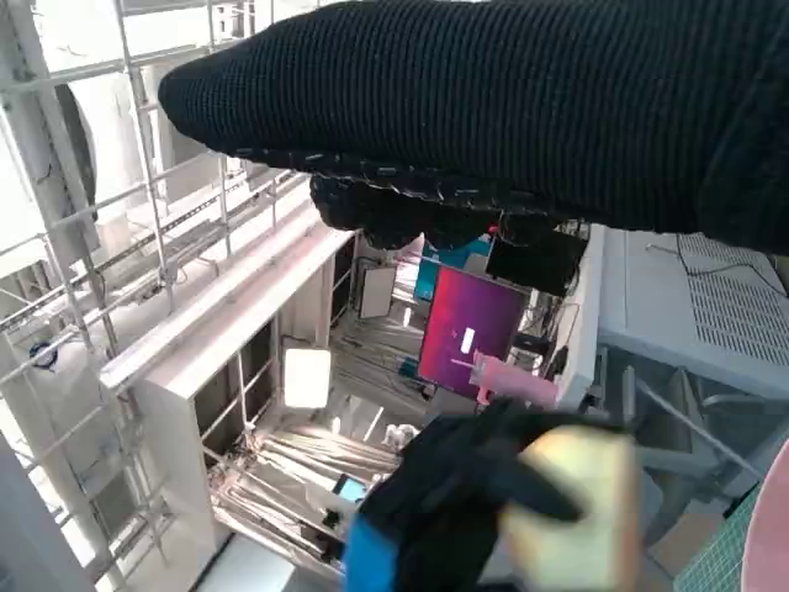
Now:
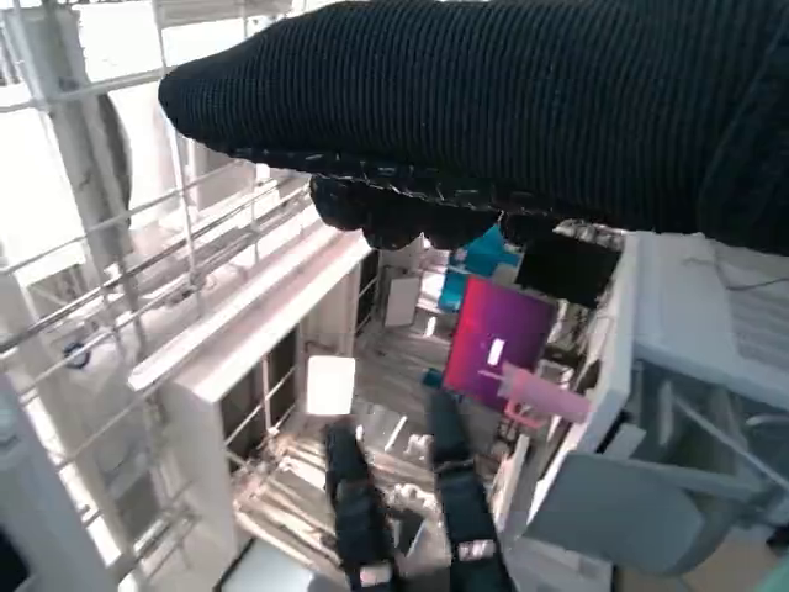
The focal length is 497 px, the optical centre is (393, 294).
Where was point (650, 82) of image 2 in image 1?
on the gripper
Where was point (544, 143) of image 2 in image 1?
on the gripper
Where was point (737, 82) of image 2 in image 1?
on the gripper
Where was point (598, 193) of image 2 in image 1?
on the gripper
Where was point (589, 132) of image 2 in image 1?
on the gripper
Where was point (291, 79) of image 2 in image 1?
on the gripper
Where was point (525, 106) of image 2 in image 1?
on the gripper
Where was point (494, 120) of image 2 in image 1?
on the gripper
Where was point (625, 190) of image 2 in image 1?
on the gripper
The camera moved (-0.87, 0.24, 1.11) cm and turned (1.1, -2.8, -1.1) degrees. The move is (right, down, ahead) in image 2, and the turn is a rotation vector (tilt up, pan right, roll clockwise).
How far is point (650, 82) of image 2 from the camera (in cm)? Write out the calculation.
Same point in image 1: it moves with the camera, so can't triangulate
Depth ≈ 5.5 cm
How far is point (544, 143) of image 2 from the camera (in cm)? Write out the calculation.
Same point in image 1: it moves with the camera, so can't triangulate
Depth ≈ 6.1 cm
